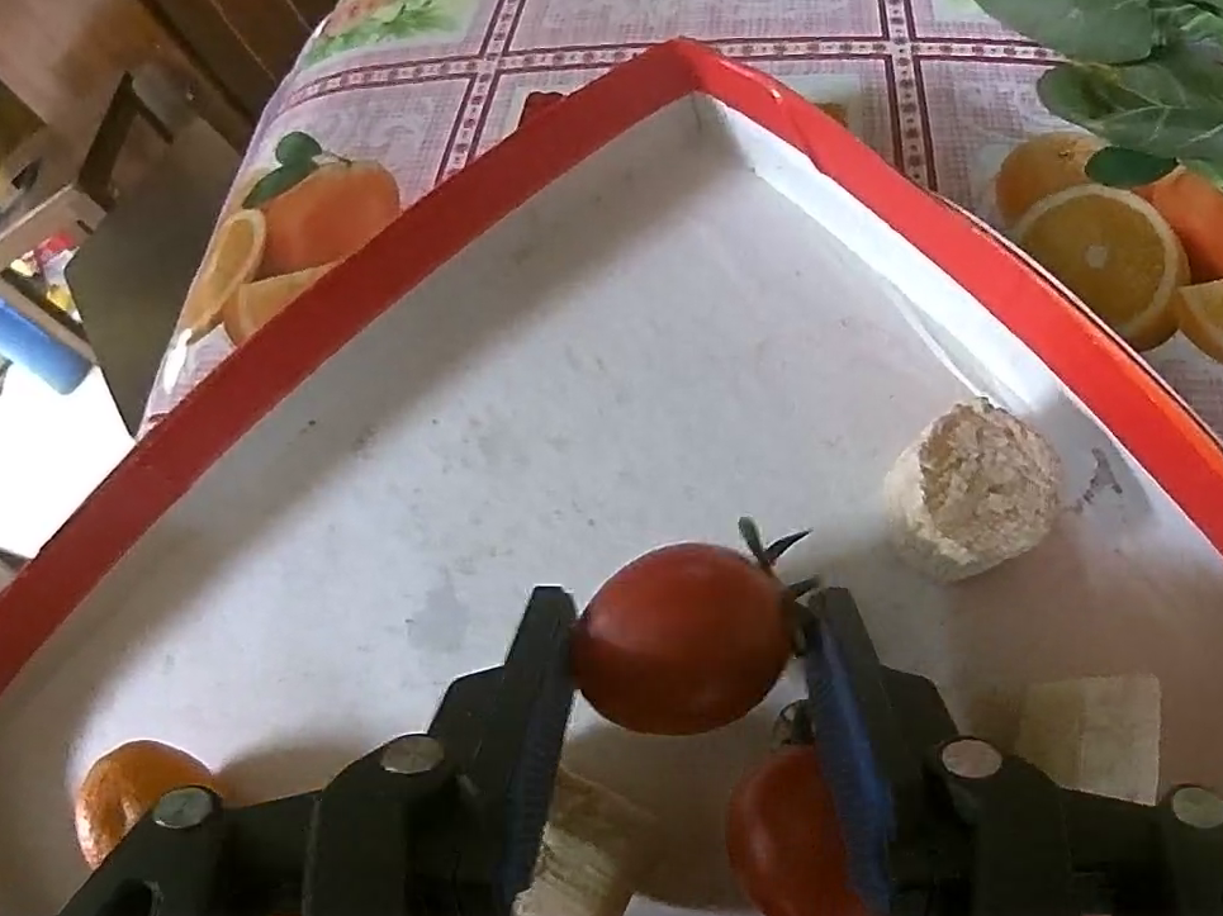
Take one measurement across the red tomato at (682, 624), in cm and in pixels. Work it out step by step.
Real size ≈ 2.8 cm
Edges: (682, 544), (682, 734)
Size in pixels = 734 - 544 = 190 px
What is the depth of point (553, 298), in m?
0.171
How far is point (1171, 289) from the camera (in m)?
0.151
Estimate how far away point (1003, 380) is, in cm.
14.4
